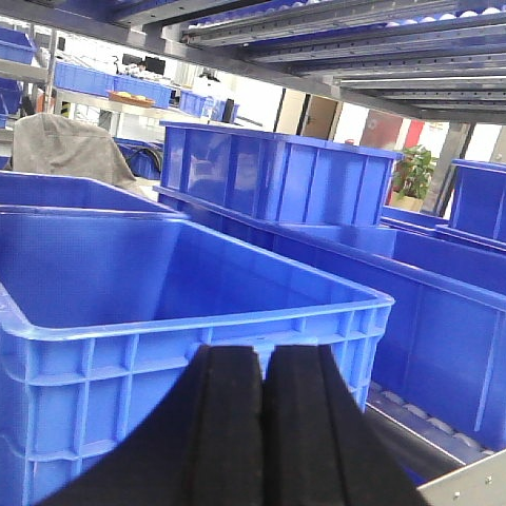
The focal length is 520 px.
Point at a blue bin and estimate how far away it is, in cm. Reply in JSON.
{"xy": [261, 174], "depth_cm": 92.6}
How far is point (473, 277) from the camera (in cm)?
93.0
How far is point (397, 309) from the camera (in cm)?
65.8
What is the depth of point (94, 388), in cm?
30.2
